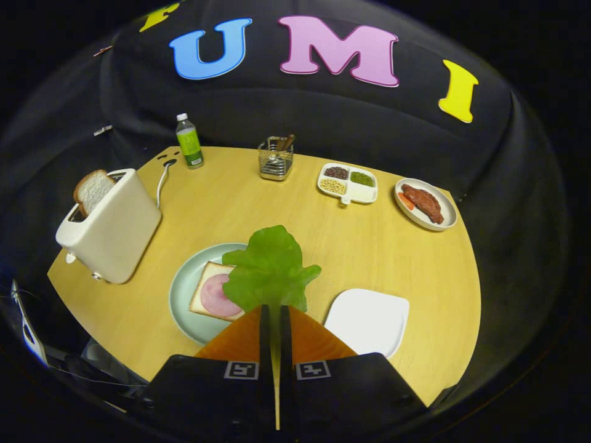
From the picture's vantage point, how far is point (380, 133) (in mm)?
594

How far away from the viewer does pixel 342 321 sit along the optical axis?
0.274 meters

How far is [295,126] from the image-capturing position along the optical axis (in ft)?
2.085

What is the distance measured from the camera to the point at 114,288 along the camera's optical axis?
0.871 ft

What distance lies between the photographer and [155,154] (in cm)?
81.1

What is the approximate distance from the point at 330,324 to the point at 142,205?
17.43 inches

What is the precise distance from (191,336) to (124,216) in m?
0.274

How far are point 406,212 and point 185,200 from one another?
57.7 centimetres

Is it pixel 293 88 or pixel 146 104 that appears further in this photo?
pixel 146 104

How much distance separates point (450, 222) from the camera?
439 millimetres

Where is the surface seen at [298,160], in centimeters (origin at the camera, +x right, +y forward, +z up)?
(1.2, 66.1, 24.0)

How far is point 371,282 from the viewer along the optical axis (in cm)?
33.3

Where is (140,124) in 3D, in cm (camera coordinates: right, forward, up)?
(-73.8, 65.1, 56.3)

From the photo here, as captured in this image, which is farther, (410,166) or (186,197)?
(410,166)

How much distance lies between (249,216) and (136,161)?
2.982 ft

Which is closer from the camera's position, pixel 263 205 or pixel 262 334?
pixel 262 334

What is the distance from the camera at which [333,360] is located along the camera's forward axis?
66mm

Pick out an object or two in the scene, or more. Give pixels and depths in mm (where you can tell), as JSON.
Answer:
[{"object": "white tray", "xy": [369, 320], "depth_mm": 273}, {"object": "white toaster", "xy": [111, 226], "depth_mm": 244}, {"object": "wire cutlery holder", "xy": [276, 159]}, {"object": "green-labelled bottle", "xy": [190, 141], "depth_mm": 522}, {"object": "round wooden table", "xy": [370, 252], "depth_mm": 384}, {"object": "bread slice", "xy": [92, 192]}]
